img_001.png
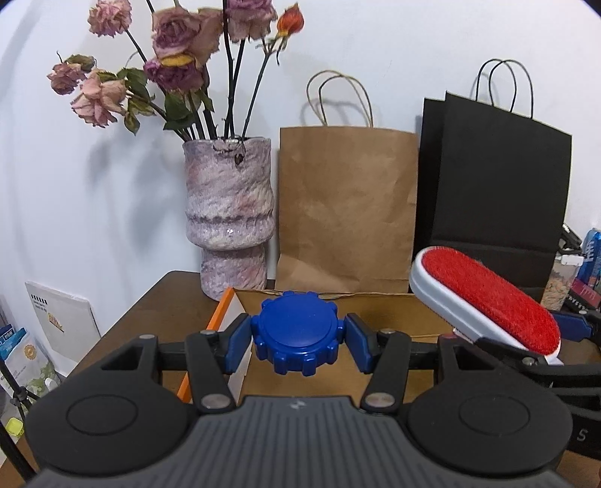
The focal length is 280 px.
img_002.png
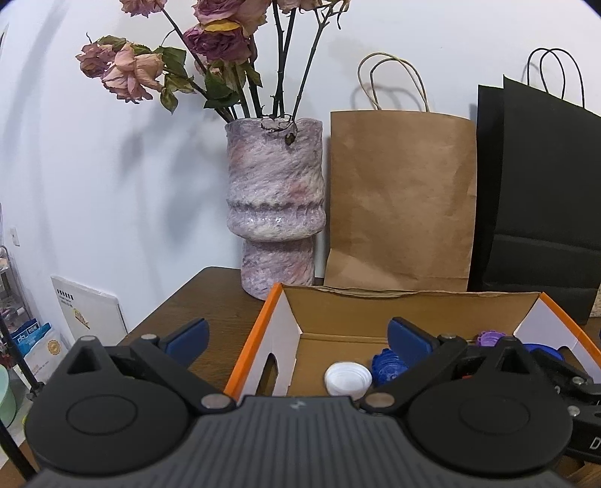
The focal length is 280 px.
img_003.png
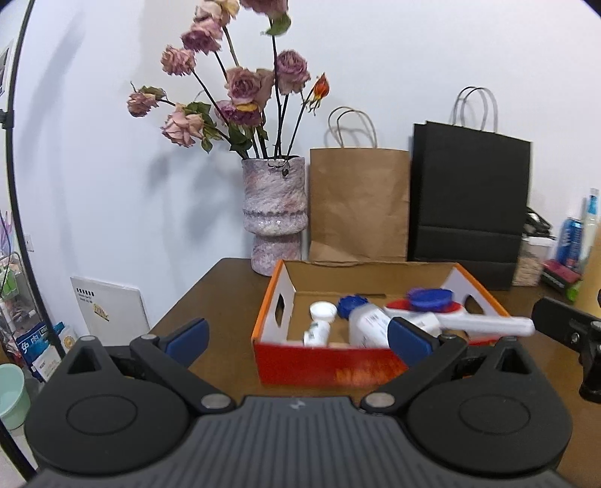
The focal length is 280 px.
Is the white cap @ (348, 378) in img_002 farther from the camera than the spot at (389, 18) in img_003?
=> nope
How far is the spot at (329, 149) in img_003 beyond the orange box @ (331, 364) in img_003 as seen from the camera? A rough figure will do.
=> ~27 centimeters
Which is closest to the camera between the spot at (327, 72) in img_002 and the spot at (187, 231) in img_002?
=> the spot at (327, 72) in img_002
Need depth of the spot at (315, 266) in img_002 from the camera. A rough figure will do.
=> ~45 centimeters
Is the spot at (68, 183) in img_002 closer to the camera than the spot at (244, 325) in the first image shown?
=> nope
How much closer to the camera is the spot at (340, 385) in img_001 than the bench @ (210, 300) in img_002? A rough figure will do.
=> 11 centimeters
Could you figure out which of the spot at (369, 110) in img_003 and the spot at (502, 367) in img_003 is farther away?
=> the spot at (369, 110) in img_003
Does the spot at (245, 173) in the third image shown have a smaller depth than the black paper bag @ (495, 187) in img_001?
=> nope
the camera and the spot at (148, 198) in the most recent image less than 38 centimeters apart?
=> nope
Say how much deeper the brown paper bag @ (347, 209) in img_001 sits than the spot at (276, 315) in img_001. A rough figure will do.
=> ~24 centimeters
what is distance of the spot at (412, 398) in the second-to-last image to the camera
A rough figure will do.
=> ~6 centimeters
